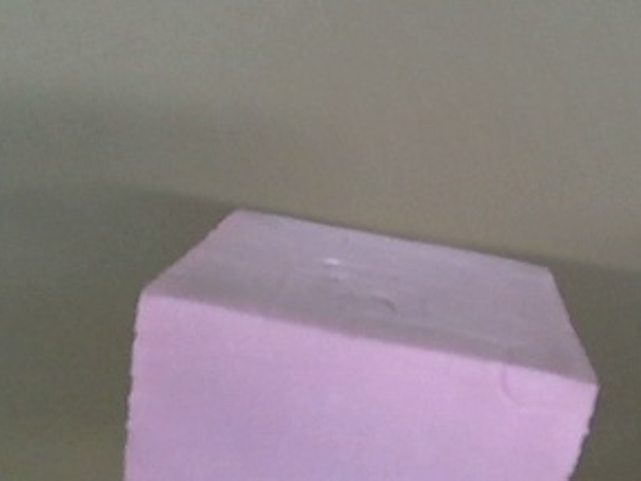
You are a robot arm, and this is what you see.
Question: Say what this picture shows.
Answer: A pinkish-purple block with slightly rough edges is seen up close against a plain grey-brown background.

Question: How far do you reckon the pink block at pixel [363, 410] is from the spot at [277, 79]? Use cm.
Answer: 14.0

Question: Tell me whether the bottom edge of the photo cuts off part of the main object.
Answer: Yes, it does.

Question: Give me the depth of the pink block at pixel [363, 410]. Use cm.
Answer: 12.1

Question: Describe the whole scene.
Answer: A large pink-lilac block fills much of the lower part of the view, with its top and front faces visible and its lower part cut off by the frame. The top face has a few shallow dents or marks. Behind it is a plain, dull grey-brown surface with darker shading on both sides.

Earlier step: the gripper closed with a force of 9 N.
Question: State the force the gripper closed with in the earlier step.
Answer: 9 N

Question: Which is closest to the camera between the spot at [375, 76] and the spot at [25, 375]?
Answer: spot at [375, 76]

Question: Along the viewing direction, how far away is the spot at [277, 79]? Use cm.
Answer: 24.2

